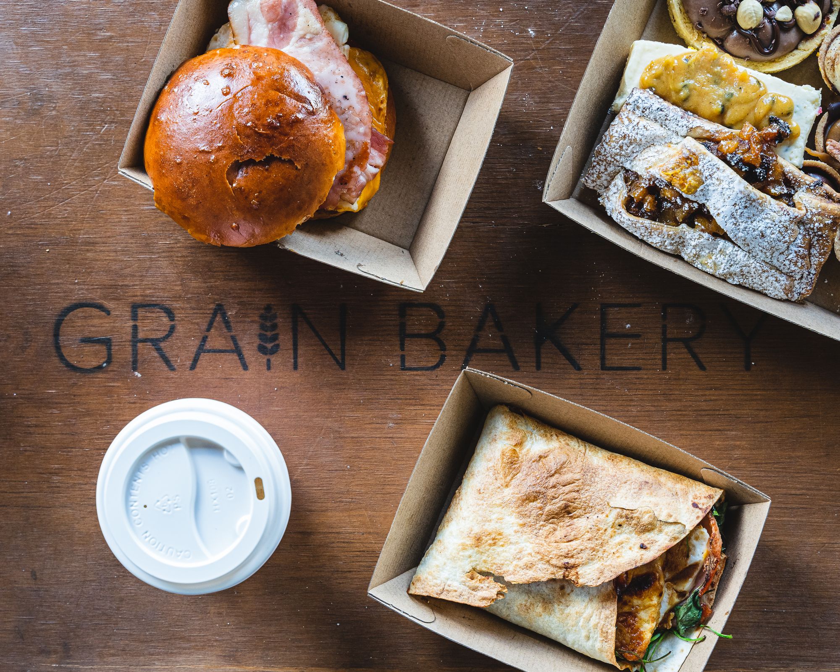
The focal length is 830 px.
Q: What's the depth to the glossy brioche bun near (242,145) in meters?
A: 0.382 m
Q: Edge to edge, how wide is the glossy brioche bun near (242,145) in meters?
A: 0.094 m
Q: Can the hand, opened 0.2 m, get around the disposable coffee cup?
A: Yep
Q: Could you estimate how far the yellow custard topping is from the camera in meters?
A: 0.431 m
